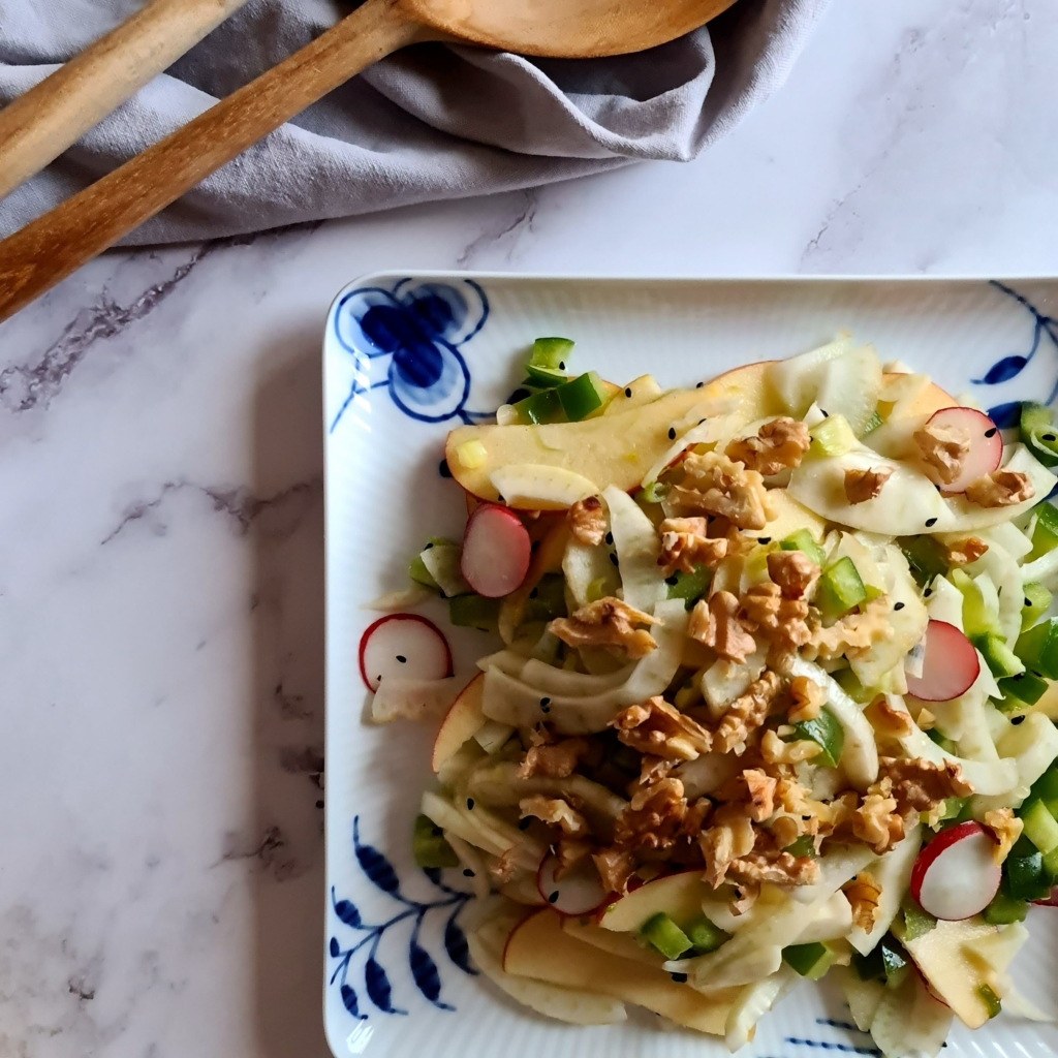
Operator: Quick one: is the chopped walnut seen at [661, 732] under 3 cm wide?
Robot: Yep
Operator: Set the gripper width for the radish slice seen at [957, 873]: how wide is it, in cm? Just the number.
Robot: 2.3
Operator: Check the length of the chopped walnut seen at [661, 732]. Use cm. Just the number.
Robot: 2.6
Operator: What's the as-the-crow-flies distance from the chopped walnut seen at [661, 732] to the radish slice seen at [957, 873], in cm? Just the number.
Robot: 9.5
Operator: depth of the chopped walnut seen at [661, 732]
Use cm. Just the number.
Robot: 37.2
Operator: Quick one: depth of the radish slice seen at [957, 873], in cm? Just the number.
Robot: 39.3
